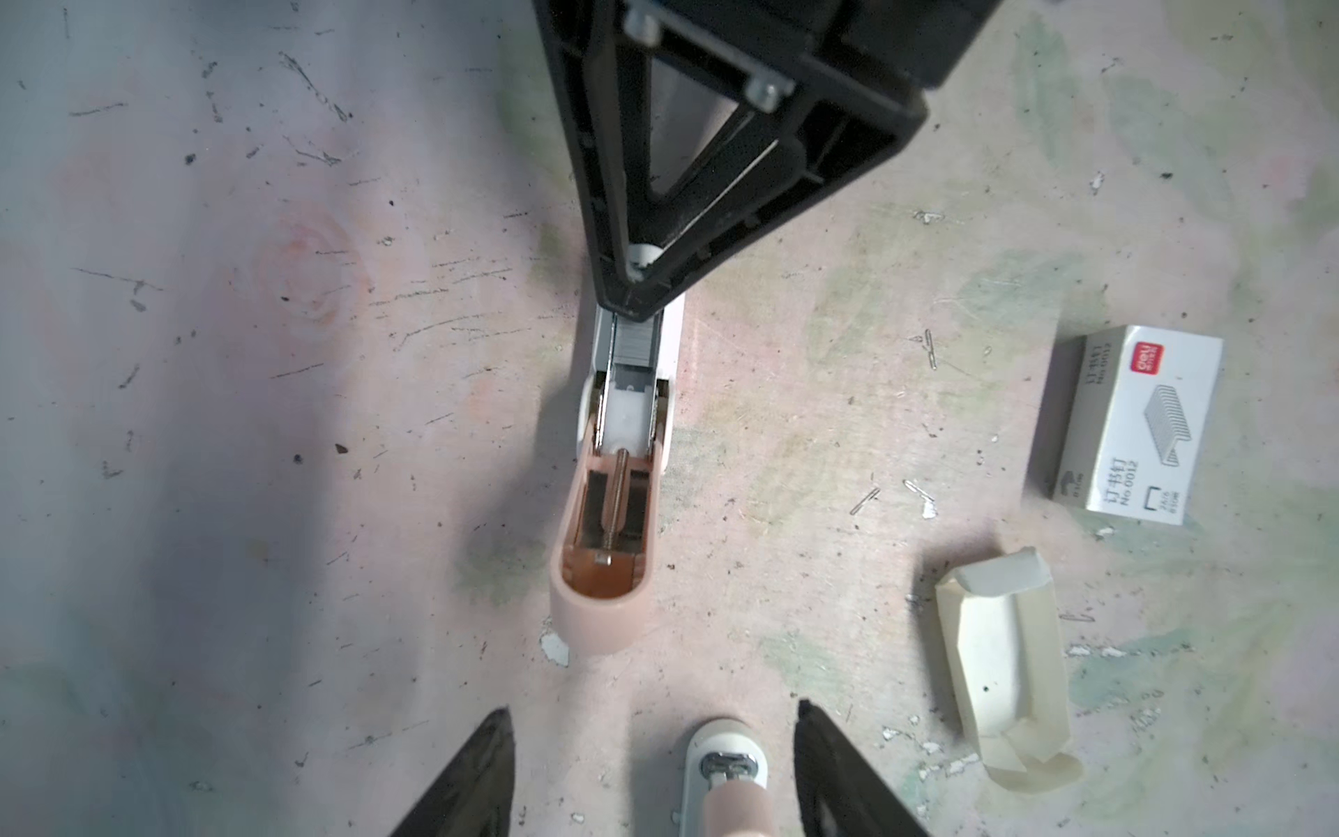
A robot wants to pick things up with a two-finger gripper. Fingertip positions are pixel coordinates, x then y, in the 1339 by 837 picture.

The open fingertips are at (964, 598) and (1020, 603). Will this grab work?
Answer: No

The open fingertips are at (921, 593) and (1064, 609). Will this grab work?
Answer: Yes

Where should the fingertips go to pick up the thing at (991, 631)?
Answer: [[912, 670], [1067, 628]]

